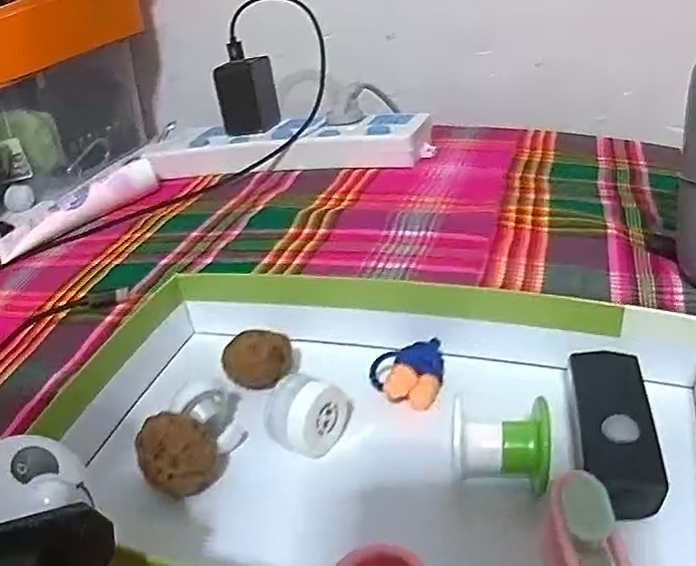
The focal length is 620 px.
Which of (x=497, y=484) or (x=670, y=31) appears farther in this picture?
(x=670, y=31)

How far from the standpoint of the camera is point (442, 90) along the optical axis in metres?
0.60

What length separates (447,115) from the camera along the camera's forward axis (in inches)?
24.02

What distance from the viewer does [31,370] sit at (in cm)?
30.6

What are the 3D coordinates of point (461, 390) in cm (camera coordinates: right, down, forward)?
(4.5, 4.2, 23.8)

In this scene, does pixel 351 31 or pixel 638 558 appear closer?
pixel 638 558

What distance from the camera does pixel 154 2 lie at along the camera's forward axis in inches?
25.35

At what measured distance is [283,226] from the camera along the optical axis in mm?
401

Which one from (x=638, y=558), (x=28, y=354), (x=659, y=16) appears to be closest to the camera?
(x=638, y=558)

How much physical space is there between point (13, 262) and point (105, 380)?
26.9 centimetres

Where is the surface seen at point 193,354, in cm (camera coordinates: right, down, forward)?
(-7.3, 3.2, 28.6)

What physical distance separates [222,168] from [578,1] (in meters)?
0.36

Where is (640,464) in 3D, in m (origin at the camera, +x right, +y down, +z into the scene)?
(0.090, 0.051, 0.168)

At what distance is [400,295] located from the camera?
0.25 m

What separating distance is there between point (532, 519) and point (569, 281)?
0.16 meters

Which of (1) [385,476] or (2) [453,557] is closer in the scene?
(2) [453,557]

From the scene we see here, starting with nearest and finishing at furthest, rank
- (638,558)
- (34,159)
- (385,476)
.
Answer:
(638,558)
(385,476)
(34,159)

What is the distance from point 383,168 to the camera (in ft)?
1.56

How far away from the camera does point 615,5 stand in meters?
0.50

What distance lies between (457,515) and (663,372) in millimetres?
107

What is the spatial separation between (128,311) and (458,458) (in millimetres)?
231

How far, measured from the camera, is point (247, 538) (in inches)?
7.49

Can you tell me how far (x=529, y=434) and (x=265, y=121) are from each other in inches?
16.22
